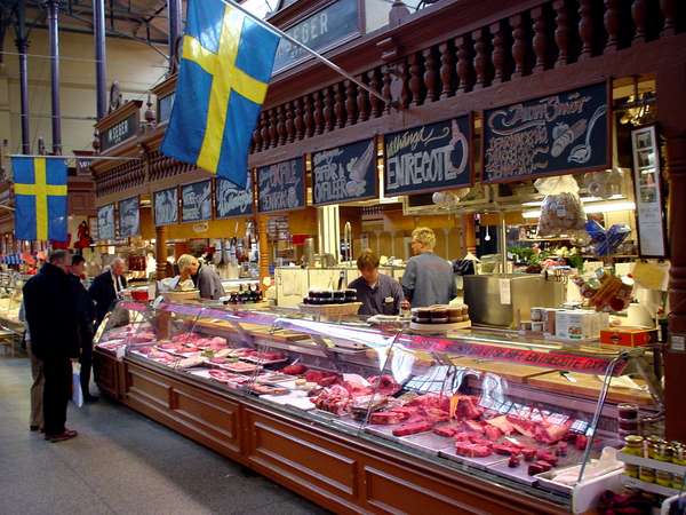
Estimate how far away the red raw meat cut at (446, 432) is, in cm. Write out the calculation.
Edges: (434, 429), (456, 434)
Physical span ≈ 13.3 cm
Apparent span = √((456 − 434)² + (434 − 429)²) = 23 px
Focal length ≈ 670 px
Distance from the camera = focal length × physical span ÷ apparent span = 670 × 13.3 ÷ 23 = 387.4 cm
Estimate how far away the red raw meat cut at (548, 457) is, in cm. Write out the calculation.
Edges: (536, 453), (558, 460)
Physical span ≈ 11.5 cm
Apparent span = √((558 − 536)² + (460 − 453)²) = 23 px
Distance from the camera = focal length × physical span ÷ apparent span = 670 × 11.5 ÷ 23 = 335.0 cm
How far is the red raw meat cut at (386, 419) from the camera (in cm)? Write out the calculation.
Edges: (369, 418), (404, 418)
Physical span ≈ 21.8 cm
Apparent span = 404 − 369 = 35 px
Distance from the camera = focal length × physical span ÷ apparent span = 670 × 21.8 ÷ 35 = 417.3 cm
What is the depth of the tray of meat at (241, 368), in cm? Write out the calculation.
Edges: (218, 364), (259, 372)
Physical span ≈ 37.0 cm
Apparent span = √((259 − 218)² + (372 − 364)²) = 42 px
Distance from the camera = focal length × physical span ÷ apparent span = 670 × 37.0 ÷ 42 = 590.2 cm
